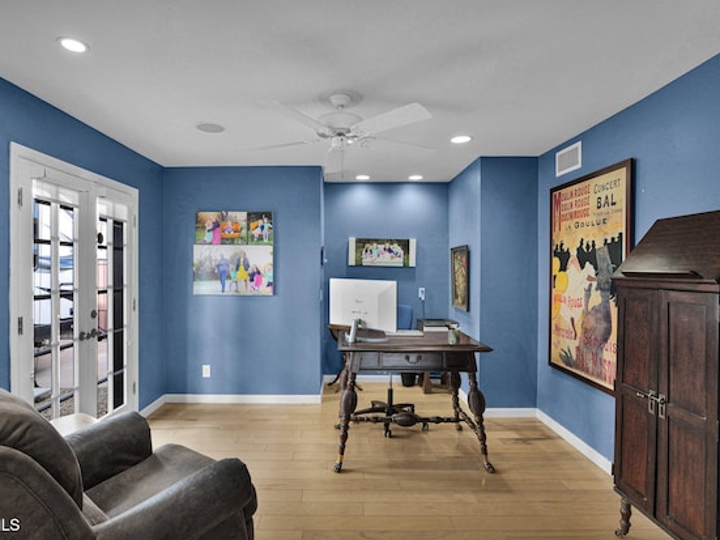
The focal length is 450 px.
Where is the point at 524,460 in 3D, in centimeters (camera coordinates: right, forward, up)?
(121, 339, -141)

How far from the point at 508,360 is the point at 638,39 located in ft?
9.71

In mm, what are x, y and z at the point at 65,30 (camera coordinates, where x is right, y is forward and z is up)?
(-1313, 1987, 1067)

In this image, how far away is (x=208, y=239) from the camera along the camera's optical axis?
183 inches

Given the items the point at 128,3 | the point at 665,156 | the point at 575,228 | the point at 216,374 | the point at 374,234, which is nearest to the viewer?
the point at 128,3

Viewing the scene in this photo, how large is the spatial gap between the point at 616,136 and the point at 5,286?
396 cm

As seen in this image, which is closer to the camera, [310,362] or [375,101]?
[375,101]

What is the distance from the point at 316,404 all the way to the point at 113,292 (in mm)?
2236

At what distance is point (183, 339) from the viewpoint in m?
4.69

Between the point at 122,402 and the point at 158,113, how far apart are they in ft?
8.17

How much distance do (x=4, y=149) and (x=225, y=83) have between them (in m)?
1.29

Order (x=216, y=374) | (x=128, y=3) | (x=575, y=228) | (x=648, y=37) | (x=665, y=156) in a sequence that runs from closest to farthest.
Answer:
1. (x=128, y=3)
2. (x=648, y=37)
3. (x=665, y=156)
4. (x=575, y=228)
5. (x=216, y=374)

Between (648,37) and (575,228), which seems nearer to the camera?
(648,37)

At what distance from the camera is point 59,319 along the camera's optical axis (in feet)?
9.89

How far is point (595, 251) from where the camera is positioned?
11.2 ft

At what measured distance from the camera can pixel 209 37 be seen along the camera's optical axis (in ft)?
6.83

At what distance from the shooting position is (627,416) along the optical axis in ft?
8.01

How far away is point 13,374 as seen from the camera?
8.29ft

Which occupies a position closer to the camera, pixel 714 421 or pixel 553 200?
pixel 714 421

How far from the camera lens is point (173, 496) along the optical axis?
1.52 metres

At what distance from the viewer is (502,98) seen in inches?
114

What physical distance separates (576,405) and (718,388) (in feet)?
6.27

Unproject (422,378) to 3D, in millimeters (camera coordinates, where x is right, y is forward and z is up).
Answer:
(740, 5424, -1289)
